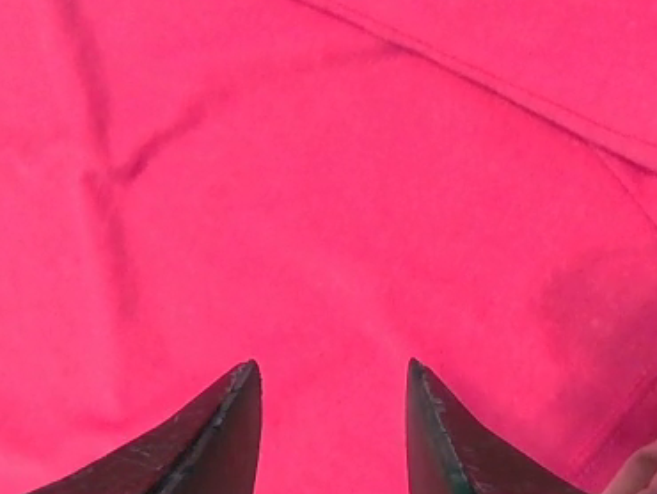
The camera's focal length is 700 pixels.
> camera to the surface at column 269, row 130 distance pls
10.0 inches.
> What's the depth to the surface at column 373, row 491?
9.9 inches.
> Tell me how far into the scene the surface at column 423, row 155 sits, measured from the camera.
9.3 inches.
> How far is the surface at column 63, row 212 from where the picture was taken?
11.3 inches.
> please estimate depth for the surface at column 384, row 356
9.7 inches.
